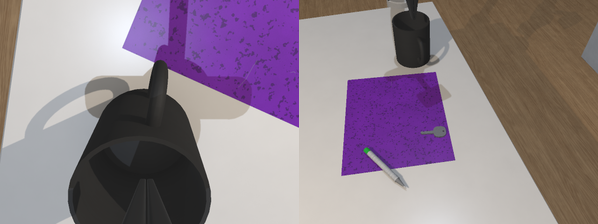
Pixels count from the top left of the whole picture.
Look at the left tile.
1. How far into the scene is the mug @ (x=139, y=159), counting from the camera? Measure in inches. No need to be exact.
around 12 in
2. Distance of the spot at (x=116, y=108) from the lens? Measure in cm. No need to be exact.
around 24 cm
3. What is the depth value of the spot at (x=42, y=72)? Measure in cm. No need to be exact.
around 28 cm
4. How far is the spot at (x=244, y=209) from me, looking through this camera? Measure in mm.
around 325 mm
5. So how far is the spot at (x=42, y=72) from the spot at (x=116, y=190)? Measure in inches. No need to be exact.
around 5 in
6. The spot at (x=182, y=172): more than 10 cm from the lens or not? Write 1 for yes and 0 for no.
1
